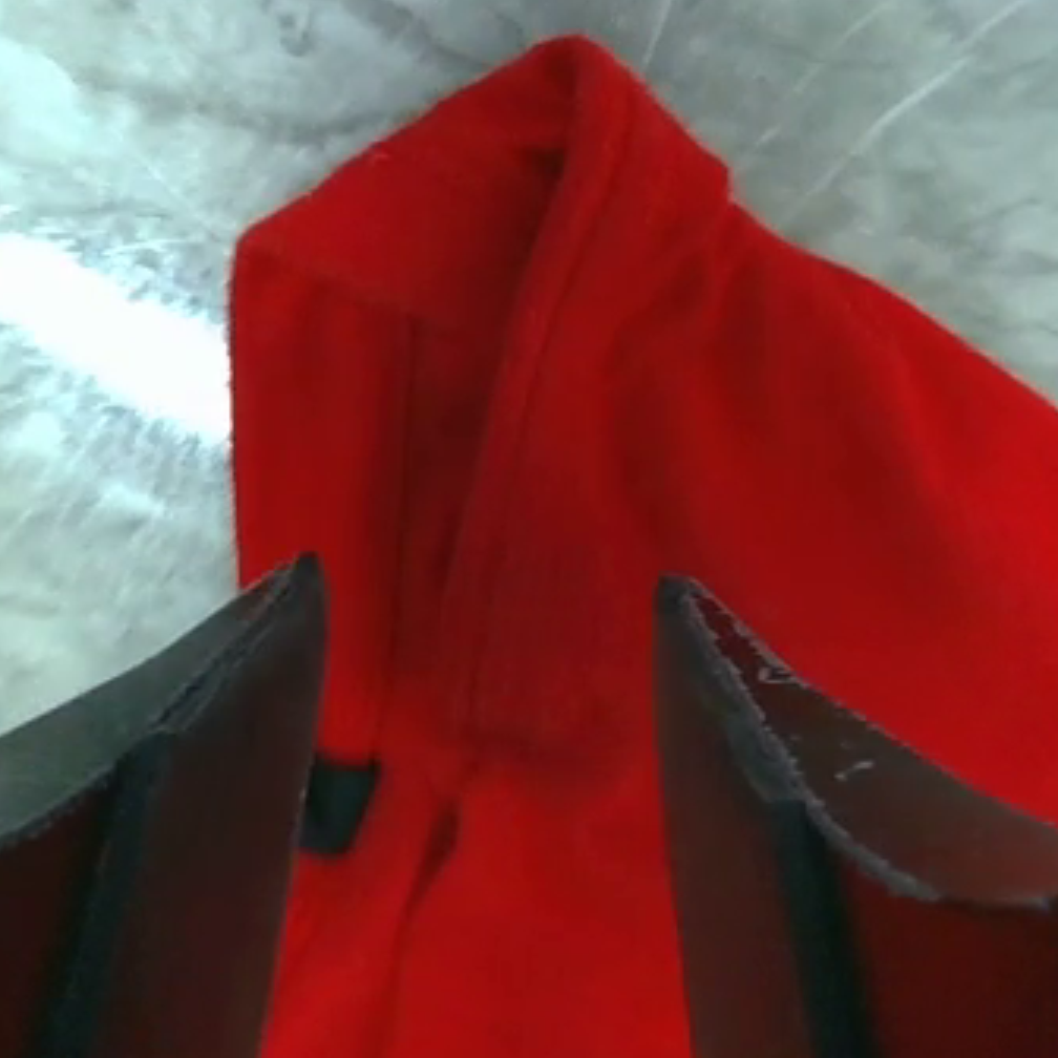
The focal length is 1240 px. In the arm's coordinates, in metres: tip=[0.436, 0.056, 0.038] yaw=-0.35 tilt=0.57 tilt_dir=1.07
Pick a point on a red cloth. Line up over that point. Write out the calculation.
Red cloth: at (543, 379)
Where the gripper would land: (478, 537)
Offset right in the image ≈ 0.008 m
Offset up in the image ≈ 0.023 m
Image right, in the arm's axes = (cos(yaw), sin(yaw)) = (cos(-0.35), sin(-0.35)) = (0.939, -0.343)
Image up, in the arm's axes = (-sin(yaw), cos(yaw)) = (0.343, 0.939)
Move = offset right × image right + offset up × image up = 0.008 × (0.939, -0.343) + 0.023 × (0.343, 0.939) = (0.015, 0.019) m
New position = tip + move = (0.436, 0.056) + (0.015, 0.019) = (0.451, 0.075) m
Distance to move = √(0.015² + 0.019²) = 0.024 m
Lined up already (within 0.02 m)? 0.024 ≥ 0.02, so no
